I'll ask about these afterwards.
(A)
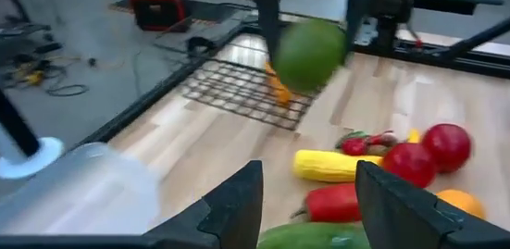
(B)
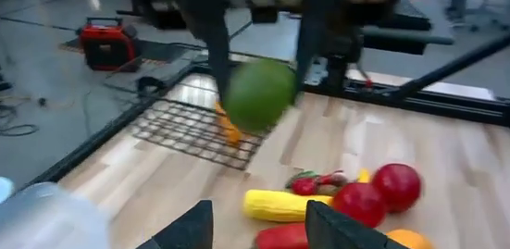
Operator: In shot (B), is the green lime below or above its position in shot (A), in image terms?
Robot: below
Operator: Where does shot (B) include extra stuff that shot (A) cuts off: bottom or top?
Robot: top
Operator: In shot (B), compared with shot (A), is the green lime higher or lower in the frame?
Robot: lower
